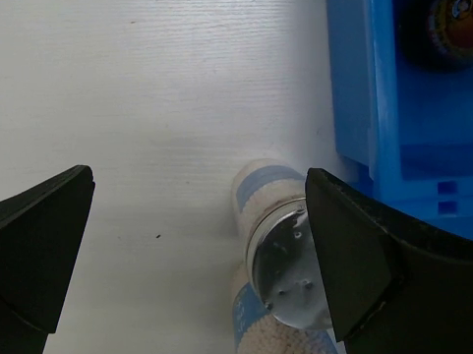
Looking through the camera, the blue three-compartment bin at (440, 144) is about 310 mm away.
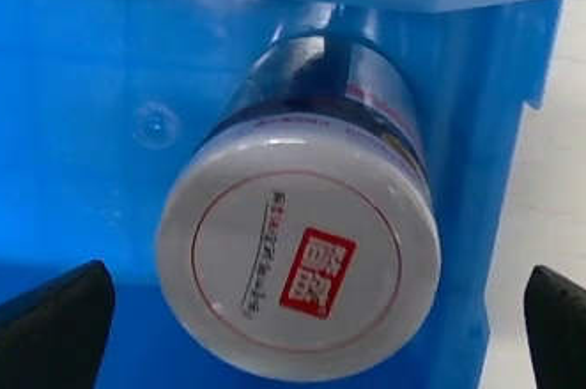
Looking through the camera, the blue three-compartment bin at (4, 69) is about 230 mm away.
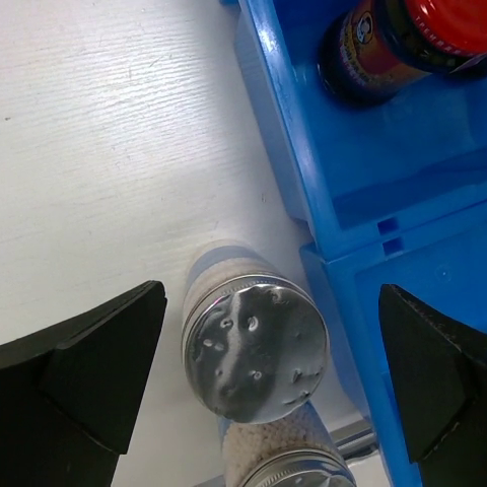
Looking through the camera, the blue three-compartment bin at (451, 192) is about 205 mm away.
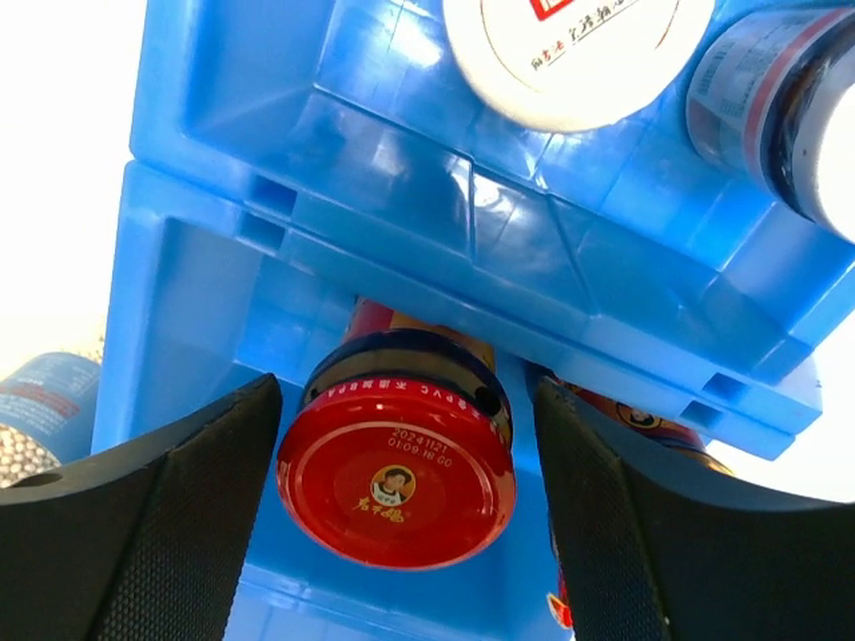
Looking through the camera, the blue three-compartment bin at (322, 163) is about 149 mm away.
